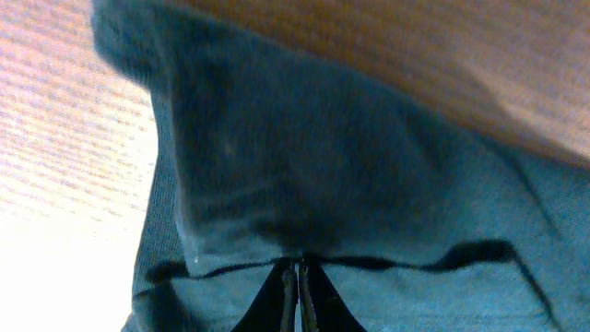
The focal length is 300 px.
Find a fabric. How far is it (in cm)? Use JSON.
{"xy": [310, 166], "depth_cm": 9.2}
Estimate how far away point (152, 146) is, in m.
0.10
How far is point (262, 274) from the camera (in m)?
0.11
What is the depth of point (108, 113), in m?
0.09
